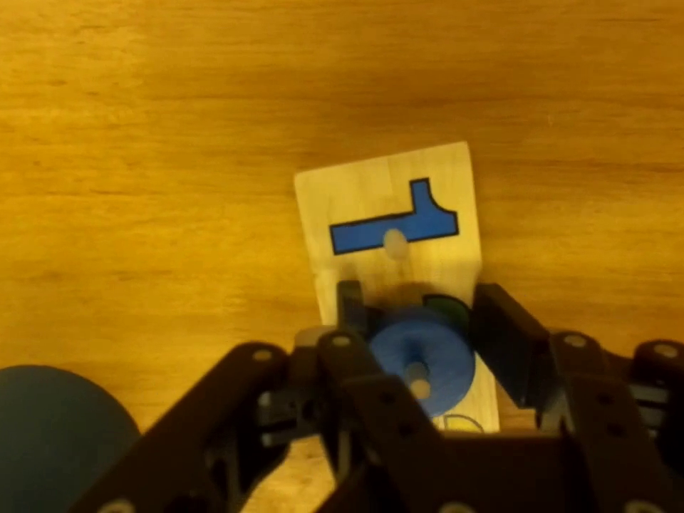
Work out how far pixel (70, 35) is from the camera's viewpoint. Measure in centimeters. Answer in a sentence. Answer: The depth of pixel (70, 35) is 15.9 centimeters.
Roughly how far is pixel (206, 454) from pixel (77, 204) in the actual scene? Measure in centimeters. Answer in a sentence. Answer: The Euclidean distance from pixel (206, 454) to pixel (77, 204) measures 12.1 centimeters.
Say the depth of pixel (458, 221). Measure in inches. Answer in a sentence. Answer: The z-distance from the camera to pixel (458, 221) is 6.6 inches.
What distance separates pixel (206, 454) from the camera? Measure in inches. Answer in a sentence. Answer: From the viewpoint of this photo, pixel (206, 454) is 3.4 inches away.
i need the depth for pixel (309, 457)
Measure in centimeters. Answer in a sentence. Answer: Pixel (309, 457) appears at a camera distance of 20.4 centimeters.
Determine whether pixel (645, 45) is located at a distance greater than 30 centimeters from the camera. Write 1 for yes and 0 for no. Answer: 0
